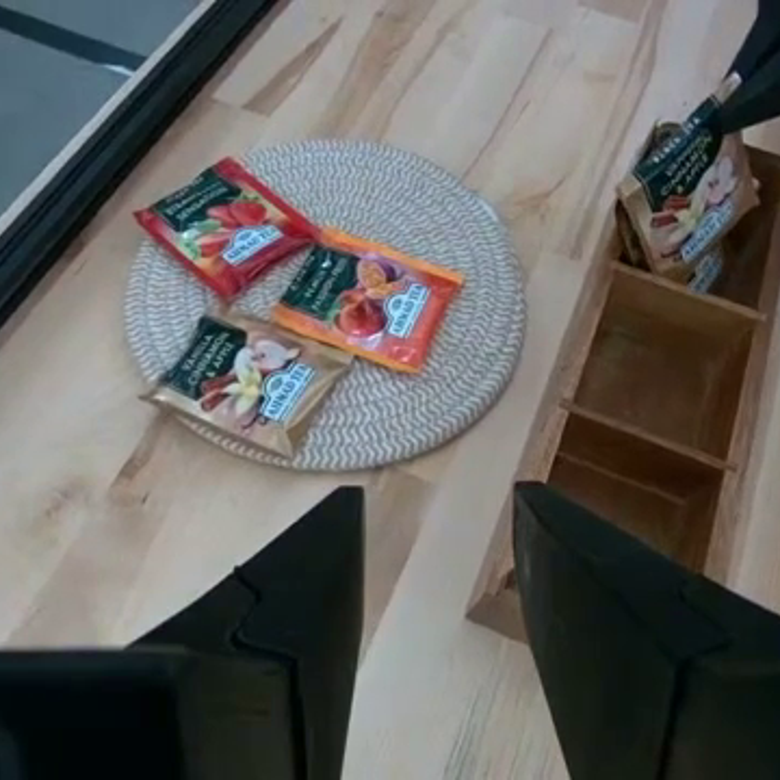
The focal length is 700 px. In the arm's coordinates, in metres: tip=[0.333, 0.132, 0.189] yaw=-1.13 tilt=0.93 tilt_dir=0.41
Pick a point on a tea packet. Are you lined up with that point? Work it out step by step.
Tea packet: at (252, 378)
Spot straight below the gripper: (392, 721)
Error right in the picture: about -0.062 m
Error up in the picture: about 0.138 m
Picture right, in the arm's axes = (cos(yaw), sin(yaw)) = (cos(-1.13), sin(-1.13)) = (0.427, -0.904)
Picture up, in the arm's axes = (-sin(yaw), cos(yaw)) = (0.904, 0.427)
Move = error right * picture right + error up * picture up = -0.062 * (0.427, -0.904) + 0.138 * (0.904, 0.427) = (0.098, 0.115) m
New position = tip + move = (0.333, 0.132) + (0.098, 0.115) = (0.431, 0.247) m
Distance to move = sqrt(0.098^2 + 0.115^2) = 0.151 m
Lined up (within 0.02 m)? 0.151 >= 0.02, so no
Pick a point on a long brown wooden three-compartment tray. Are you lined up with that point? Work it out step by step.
Long brown wooden three-compartment tray: at (685, 332)
Spot straight below the gripper: (392, 721)
Error right in the picture: about 0.137 m
Error up in the picture: about 0.160 m
Picture right, in the arm's axes = (cos(yaw), sin(yaw)) = (cos(-1.13), sin(-1.13)) = (0.427, -0.904)
Picture up, in the arm's axes = (-sin(yaw), cos(yaw)) = (0.904, 0.427)
Move = error right * picture right + error up * picture up = 0.137 * (0.427, -0.904) + 0.160 * (0.904, 0.427) = (0.203, -0.056) m
New position = tip + move = (0.333, 0.132) + (0.203, -0.056) = (0.536, 0.076) m
Distance to move = sqrt(0.203^2 + (-0.056)^2) = 0.211 m
Lined up (within 0.02 m)? 0.211 >= 0.02, so no
